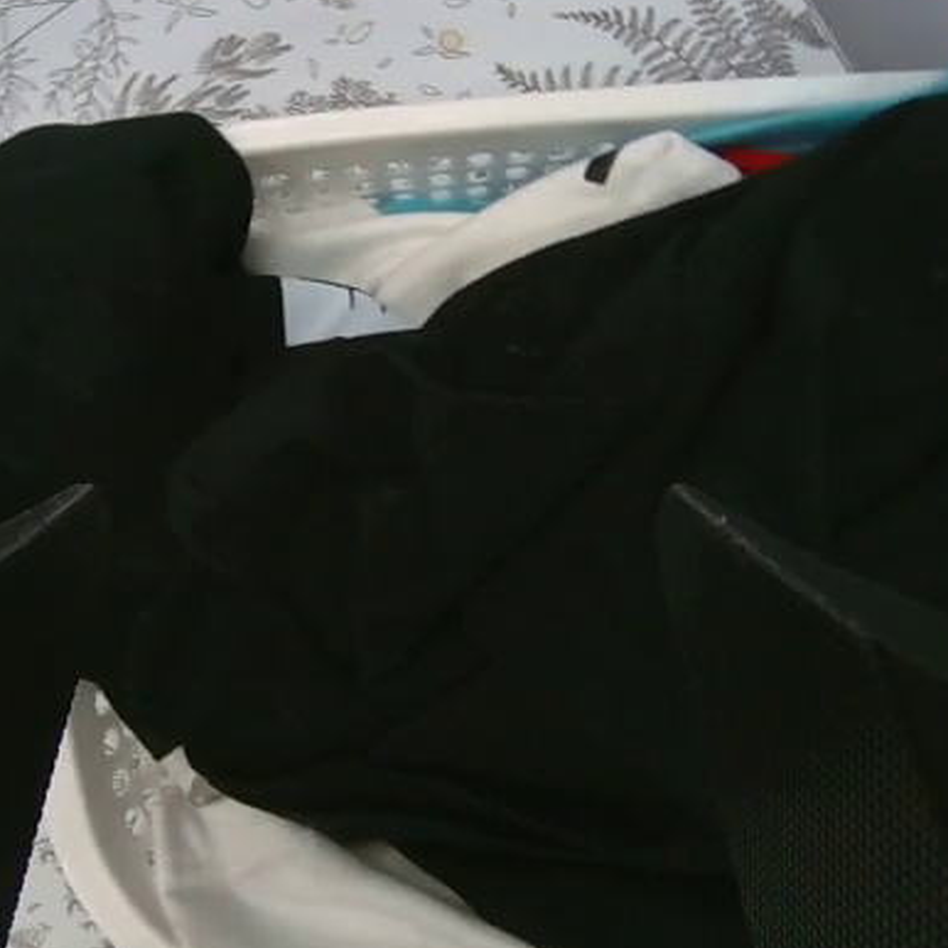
To grasp the white basket at (x=467, y=153), the jaws have to slide right.
Along the gripper's pointing direction, the white basket at (x=467, y=153) lies ahead of the fingertips by 139 millimetres.
